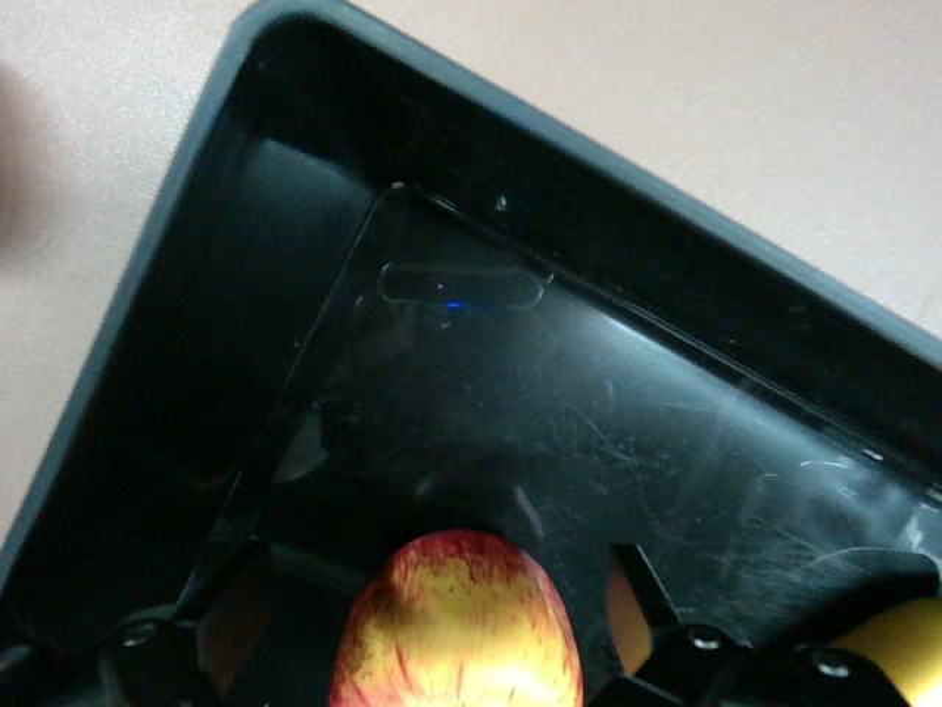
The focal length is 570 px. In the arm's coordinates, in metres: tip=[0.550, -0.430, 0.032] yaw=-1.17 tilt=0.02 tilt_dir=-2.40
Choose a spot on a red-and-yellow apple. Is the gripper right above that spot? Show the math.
Red-and-yellow apple: pixel (457, 626)
Where the gripper would land: (439, 575)
Error right in the picture ≈ 0.006 m
Error up in the picture ≈ 0.004 m
Picture right, in the arm's axes = (cos(yaw), sin(yaw)) = (cos(-1.17), sin(-1.17)) = (0.390, -0.921)
Picture up, in the arm's axes = (-sin(yaw), cos(yaw)) = (0.921, 0.390)
Move = error right × picture right + error up × picture up = 0.006 × (0.390, -0.921) + 0.004 × (0.921, 0.390) = (0.006, -0.004) m
Goal = tip + move = (0.550, -0.430) + (0.006, -0.004) = (0.556, -0.434) m
Length of the move = √(0.006² + (-0.004)²) = 0.007 m
Lined up (within 0.02 m)? 0.007 < 0.02, so yes
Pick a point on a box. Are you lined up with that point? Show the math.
Box: pixel (177, 310)
Where the gripper would land: (439, 575)
Error right in the picture ≈ -0.042 m
Error up in the picture ≈ 0.078 m
Picture right, in the arm's axes = (cos(yaw), sin(yaw)) = (cos(-1.17), sin(-1.17)) = (0.390, -0.921)
Picture up, in the arm's axes = (-sin(yaw), cos(yaw)) = (0.921, 0.390)
Move = error right × picture right + error up × picture up = -0.042 × (0.390, -0.921) + 0.078 × (0.921, 0.390) = (0.055, 0.069) m
Goal = tip + move = (0.550, -0.430) + (0.055, 0.069) = (0.605, -0.361) m
Length of the move = √(0.055² + 0.069²) = 0.088 m
Lined up (within 0.02 m)? 0.088 ≥ 0.02, so no
